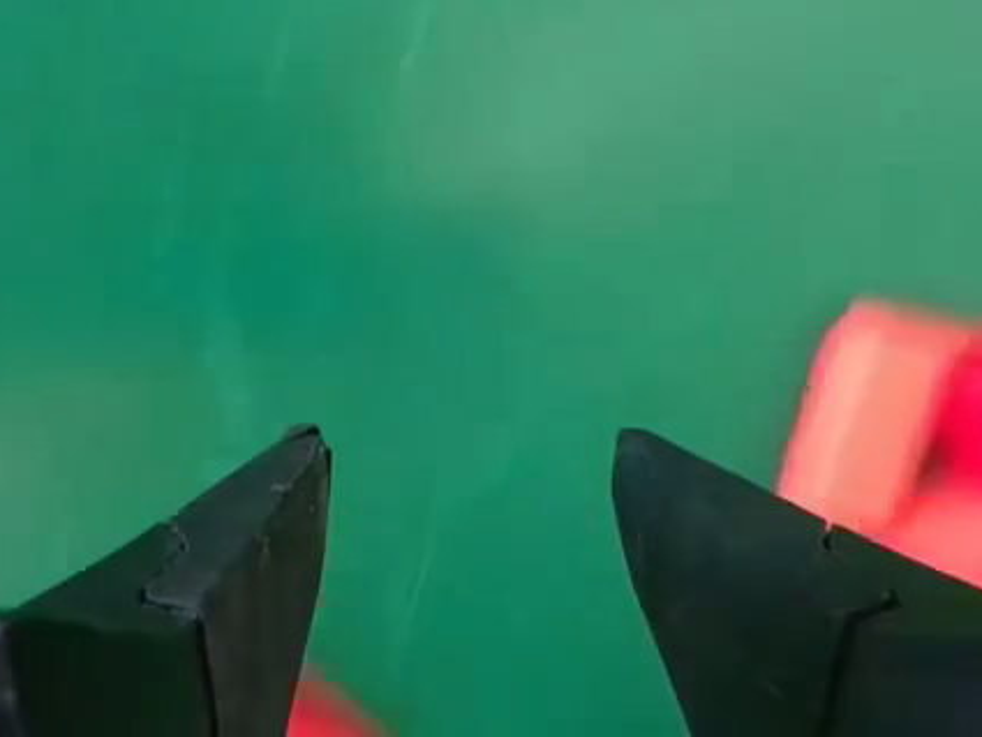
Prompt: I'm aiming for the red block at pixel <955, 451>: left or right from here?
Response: Right, no doubt.

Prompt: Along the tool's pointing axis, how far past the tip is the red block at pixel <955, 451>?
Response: Around 3.6 in to go.

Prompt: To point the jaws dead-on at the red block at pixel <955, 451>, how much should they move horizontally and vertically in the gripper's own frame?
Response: It's 5.7 in right and 2.0 in down in the gripper's frame.

